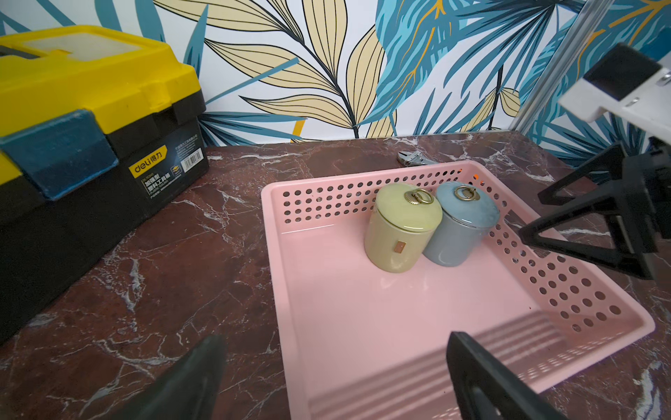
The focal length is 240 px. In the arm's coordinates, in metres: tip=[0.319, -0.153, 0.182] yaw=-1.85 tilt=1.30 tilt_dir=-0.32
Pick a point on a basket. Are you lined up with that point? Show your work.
Basket: at (362, 309)
Where the gripper would land, going straight down: (308, 417)
Offset right in the image ≈ 0.056 m
Offset up in the image ≈ 0.094 m
Image right, in the arm's axes = (cos(yaw), sin(yaw)) = (cos(-1.85), sin(-1.85)) = (-0.276, -0.961)
Image up, in the arm's axes = (-sin(yaw), cos(yaw)) = (0.961, -0.276)
Move = offset right × image right + offset up × image up = 0.056 × (-0.276, -0.961) + 0.094 × (0.961, -0.276) = (0.075, -0.080) m
Goal = tip + move = (0.319, -0.153) + (0.075, -0.080) = (0.394, -0.233) m
Distance to move = √(0.075² + (-0.080)²) = 0.110 m
Lined up (within 0.02 m)? 0.110 ≥ 0.02, so no
